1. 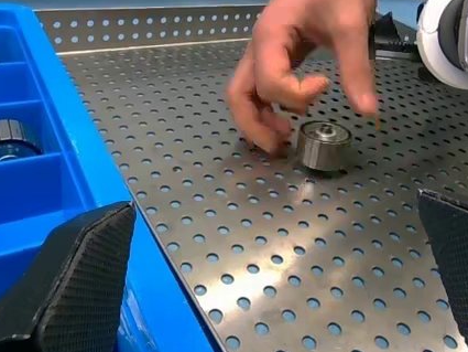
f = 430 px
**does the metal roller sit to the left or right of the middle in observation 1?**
right

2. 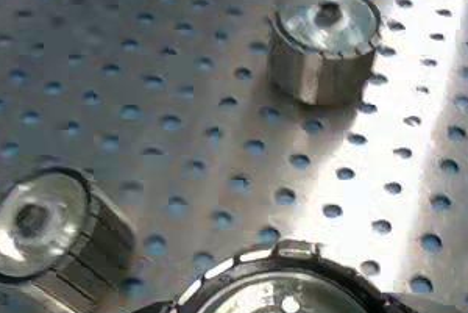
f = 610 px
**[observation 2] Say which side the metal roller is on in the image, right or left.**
left

